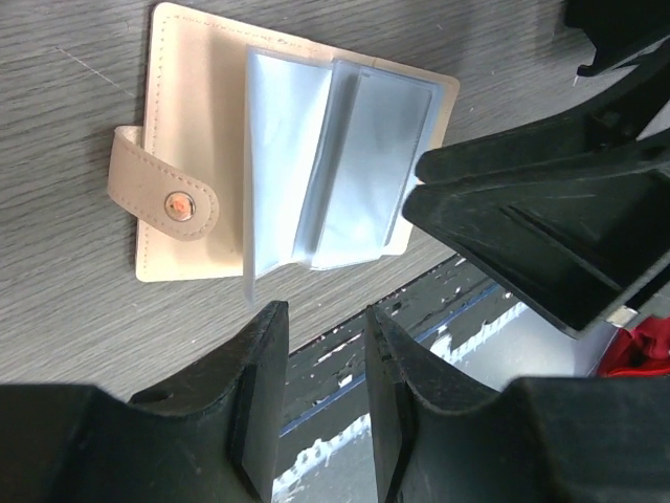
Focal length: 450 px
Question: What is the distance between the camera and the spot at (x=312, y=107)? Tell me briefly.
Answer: The spot at (x=312, y=107) sits about 18.8 cm away.

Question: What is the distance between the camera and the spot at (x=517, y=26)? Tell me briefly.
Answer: The spot at (x=517, y=26) sits about 25.8 cm away.

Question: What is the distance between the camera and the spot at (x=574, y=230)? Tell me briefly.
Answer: The spot at (x=574, y=230) sits about 16.0 cm away.

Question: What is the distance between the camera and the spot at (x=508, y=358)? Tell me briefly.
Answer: The spot at (x=508, y=358) sits about 48.9 cm away.

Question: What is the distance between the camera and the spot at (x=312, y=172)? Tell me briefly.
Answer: The spot at (x=312, y=172) sits about 20.1 cm away.

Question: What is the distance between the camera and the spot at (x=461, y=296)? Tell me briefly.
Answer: The spot at (x=461, y=296) sits about 36.4 cm away.

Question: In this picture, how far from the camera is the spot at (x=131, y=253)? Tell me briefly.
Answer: About 18.1 cm from the camera.

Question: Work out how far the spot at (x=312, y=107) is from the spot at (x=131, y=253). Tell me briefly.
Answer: approx 9.5 cm

